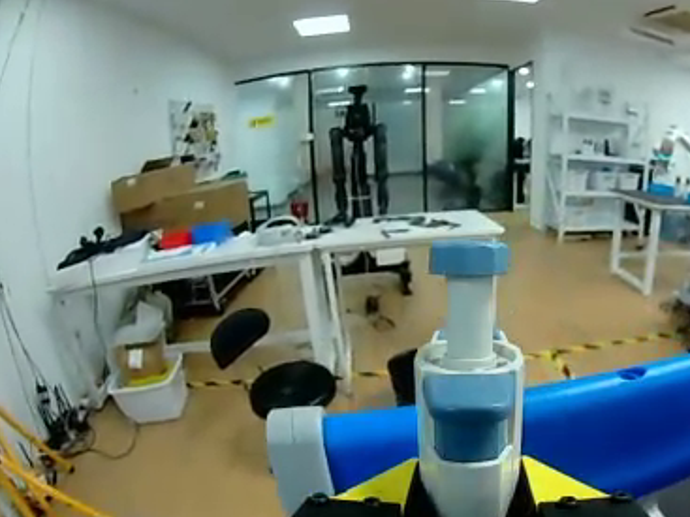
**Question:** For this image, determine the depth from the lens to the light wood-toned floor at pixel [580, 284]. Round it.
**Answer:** 2.7 meters

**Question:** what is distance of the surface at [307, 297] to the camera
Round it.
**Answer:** 1.7 meters

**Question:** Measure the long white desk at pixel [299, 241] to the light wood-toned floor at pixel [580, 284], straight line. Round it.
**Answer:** 2.3 meters

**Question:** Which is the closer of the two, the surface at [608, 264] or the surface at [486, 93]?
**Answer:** The surface at [608, 264]

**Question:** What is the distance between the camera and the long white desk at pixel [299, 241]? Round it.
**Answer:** 1.7 meters

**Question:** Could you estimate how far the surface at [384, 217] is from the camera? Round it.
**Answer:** 2.0 meters

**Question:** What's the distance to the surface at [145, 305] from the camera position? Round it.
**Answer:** 2.5 meters

